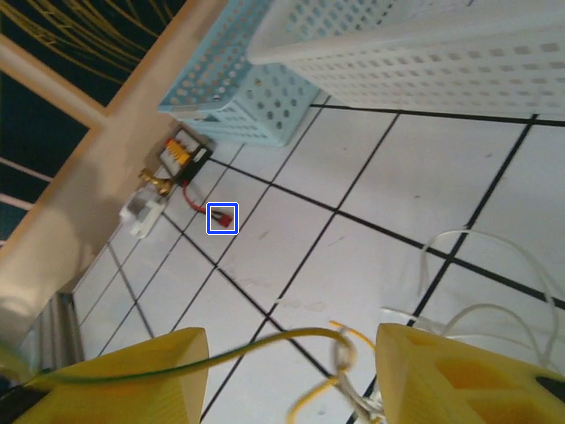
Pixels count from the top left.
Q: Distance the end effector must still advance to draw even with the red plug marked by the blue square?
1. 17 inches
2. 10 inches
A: 2. 10 inches
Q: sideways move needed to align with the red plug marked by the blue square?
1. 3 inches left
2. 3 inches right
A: 1. 3 inches left
